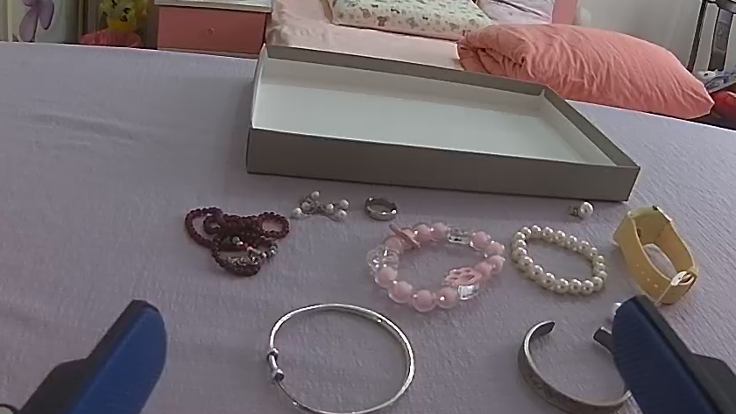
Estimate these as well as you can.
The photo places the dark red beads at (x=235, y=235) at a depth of 29.6cm.
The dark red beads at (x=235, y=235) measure 5.0cm across.
